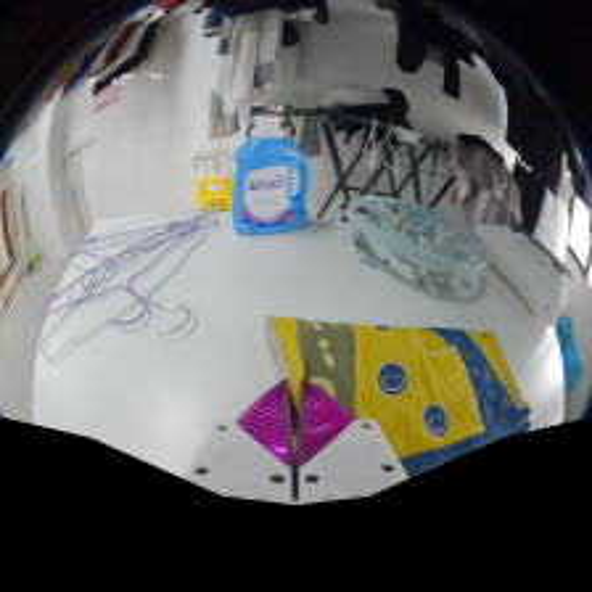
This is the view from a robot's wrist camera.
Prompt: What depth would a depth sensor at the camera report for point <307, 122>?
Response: 0.911 metres

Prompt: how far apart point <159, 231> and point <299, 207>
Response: 0.309 metres

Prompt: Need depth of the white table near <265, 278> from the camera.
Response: 0.332 metres

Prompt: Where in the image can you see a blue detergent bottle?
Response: <270, 181>

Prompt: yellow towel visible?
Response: Yes

